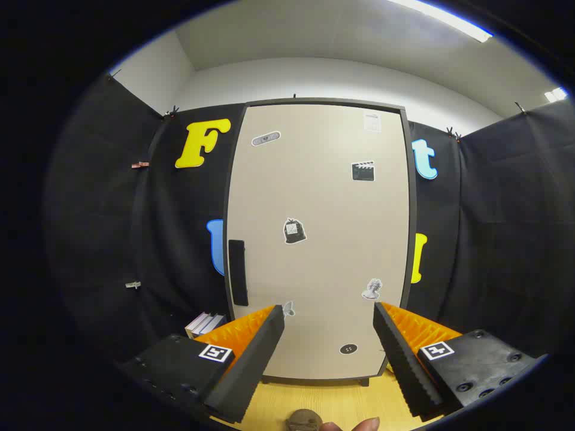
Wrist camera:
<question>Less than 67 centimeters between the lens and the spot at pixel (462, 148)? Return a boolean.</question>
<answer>False</answer>
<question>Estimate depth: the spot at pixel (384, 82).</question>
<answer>About 93 centimeters</answer>
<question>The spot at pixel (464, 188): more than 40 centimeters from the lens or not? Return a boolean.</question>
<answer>True</answer>
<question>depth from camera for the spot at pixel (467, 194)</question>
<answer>About 81 centimeters</answer>
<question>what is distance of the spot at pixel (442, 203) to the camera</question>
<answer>About 86 centimeters</answer>
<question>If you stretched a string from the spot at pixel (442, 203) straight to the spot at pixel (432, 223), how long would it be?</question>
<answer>About 16 centimeters</answer>
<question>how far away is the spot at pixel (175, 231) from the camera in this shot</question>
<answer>About 80 centimeters</answer>
